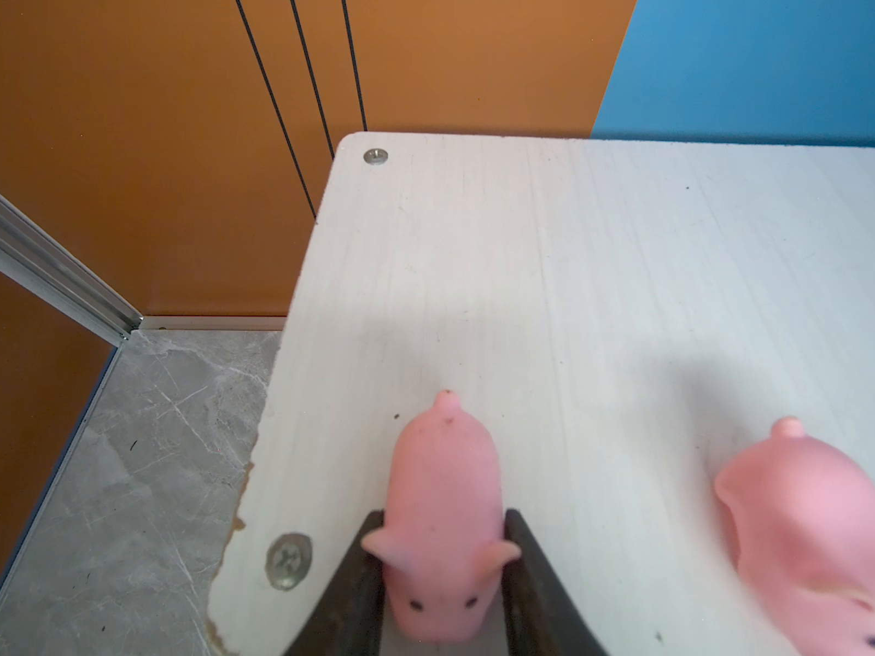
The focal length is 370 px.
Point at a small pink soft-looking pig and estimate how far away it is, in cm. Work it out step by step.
Position in the image: (444, 550)
Edge pixels: (364, 537), (501, 504)
Size in pixels = √((501 - 364)² + (537 - 504)²) = 141 px
Real size ≈ 3.1 cm
Distance from the camera = focal length · real size / size in pixels = 370 · 3.1 / 141 = 8.1 cm
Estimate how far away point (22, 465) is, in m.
0.431
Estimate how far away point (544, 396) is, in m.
0.120
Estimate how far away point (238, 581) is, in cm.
9.4
